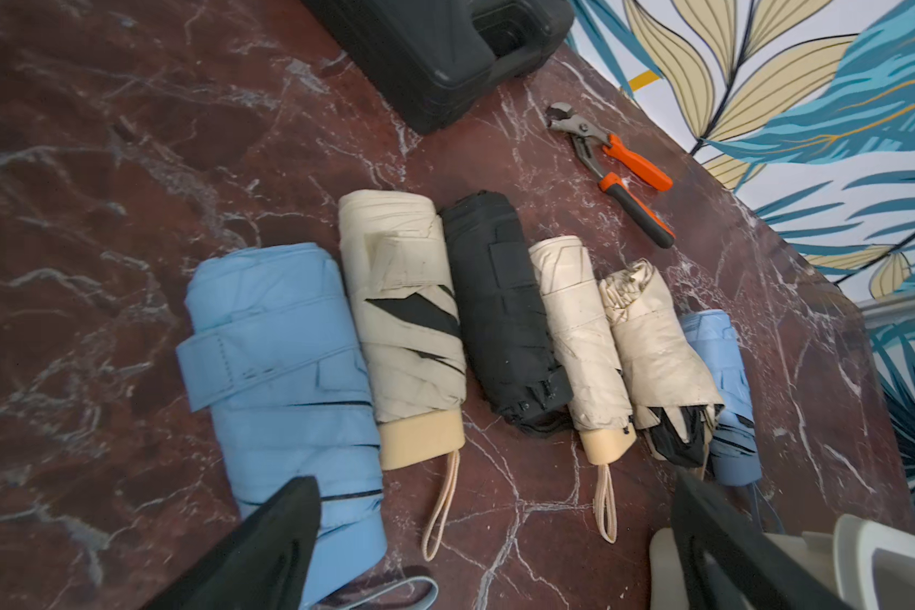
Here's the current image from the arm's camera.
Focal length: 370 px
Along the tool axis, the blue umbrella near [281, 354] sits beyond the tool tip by 8.1 centimeters.
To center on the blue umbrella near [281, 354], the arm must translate left.
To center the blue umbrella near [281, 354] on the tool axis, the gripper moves 10.2 centimeters left and 2.0 centimeters down.
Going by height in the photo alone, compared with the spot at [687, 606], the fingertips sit higher.
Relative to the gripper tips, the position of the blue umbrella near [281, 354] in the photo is higher.
